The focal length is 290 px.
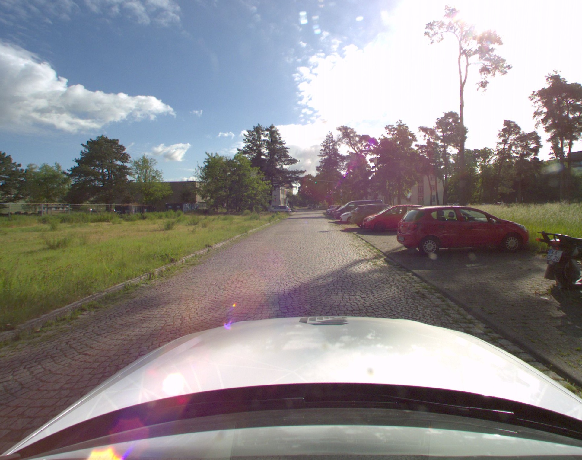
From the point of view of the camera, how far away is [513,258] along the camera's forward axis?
7229 millimetres

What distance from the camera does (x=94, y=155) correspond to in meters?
70.2

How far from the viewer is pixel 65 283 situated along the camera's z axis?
19.5ft

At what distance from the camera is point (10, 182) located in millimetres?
77946

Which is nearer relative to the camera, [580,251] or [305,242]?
[580,251]

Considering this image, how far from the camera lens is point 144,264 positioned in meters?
7.52

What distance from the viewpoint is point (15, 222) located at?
24935 mm

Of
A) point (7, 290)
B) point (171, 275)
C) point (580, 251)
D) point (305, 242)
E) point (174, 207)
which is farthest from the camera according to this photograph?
point (174, 207)

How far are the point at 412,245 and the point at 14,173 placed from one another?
10211 centimetres

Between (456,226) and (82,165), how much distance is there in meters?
78.0

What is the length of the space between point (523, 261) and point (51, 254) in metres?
13.3

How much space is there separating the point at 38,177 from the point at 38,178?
1.93ft

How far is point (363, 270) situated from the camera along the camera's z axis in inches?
262

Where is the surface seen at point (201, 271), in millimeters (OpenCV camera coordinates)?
(-2115, 963, 7496)

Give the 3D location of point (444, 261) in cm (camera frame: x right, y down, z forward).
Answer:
(404, 82, 736)

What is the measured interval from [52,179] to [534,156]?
11250cm

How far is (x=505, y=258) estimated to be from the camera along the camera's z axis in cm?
732

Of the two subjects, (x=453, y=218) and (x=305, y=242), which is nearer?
(x=453, y=218)

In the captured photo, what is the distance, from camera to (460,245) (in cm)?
836

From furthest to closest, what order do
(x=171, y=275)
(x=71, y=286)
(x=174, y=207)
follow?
(x=174, y=207) > (x=171, y=275) > (x=71, y=286)

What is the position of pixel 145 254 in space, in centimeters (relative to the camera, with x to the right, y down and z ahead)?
(-383, 62, 839)

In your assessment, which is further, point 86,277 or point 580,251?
point 86,277

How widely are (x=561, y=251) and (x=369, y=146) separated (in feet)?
158
